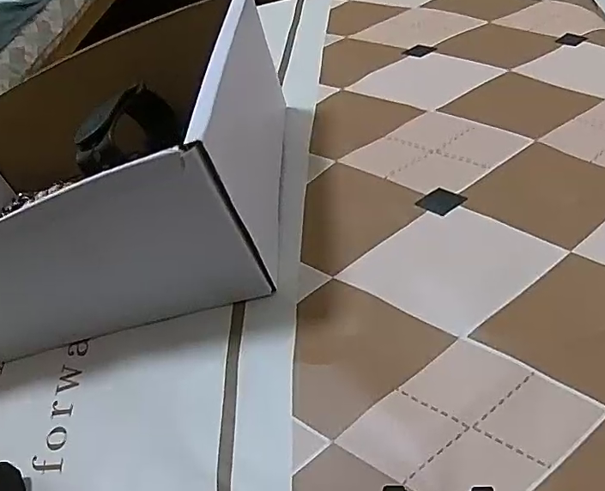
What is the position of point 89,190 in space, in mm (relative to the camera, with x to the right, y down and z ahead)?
(-62, -18, 145)

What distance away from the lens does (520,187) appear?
0.622 feet

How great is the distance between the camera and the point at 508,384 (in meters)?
0.14

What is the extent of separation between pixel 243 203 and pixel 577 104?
0.517ft

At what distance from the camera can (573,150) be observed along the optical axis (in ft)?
0.64

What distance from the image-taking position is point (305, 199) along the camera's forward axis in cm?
21.5

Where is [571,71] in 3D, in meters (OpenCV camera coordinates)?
(0.127, -0.094, 0.233)

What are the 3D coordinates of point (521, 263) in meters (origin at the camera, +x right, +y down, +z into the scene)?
(0.073, 0.005, 0.167)

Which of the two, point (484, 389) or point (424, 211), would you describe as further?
point (424, 211)

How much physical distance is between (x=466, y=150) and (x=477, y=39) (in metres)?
0.10

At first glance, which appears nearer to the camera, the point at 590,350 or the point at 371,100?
the point at 590,350

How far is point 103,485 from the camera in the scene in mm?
160

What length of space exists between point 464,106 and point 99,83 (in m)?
0.18

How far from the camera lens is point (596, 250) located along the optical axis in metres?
0.16

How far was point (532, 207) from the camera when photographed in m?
0.18

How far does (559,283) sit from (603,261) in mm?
20

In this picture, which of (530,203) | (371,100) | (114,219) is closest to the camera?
(114,219)

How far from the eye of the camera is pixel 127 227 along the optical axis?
157 mm

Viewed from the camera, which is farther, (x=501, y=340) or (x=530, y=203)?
(x=530, y=203)

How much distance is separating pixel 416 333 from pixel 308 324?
36 mm

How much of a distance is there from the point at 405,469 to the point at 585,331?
7.0 cm

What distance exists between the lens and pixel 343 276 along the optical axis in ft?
0.60

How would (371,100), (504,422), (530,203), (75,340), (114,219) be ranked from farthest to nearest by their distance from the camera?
(371,100)
(75,340)
(530,203)
(114,219)
(504,422)
